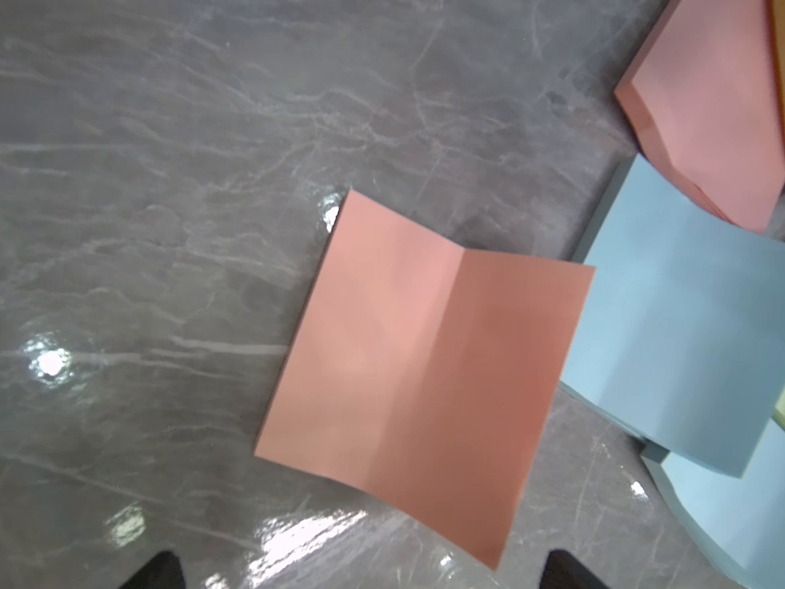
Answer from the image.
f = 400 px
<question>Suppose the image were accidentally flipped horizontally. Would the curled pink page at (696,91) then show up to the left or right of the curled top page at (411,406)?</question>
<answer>left</answer>
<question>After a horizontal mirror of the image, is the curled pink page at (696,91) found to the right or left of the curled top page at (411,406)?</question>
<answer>left</answer>
